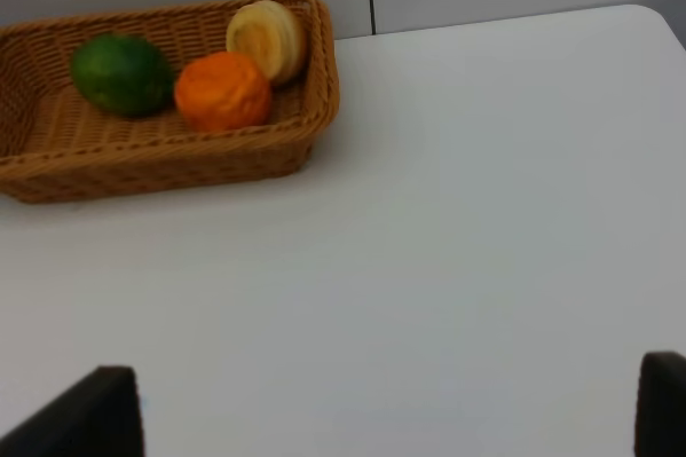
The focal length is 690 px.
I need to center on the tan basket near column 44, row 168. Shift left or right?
Left, judging by the image.

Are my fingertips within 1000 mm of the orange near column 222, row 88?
yes

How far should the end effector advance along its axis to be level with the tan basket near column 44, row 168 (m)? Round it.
0.36 m from the fingertips.

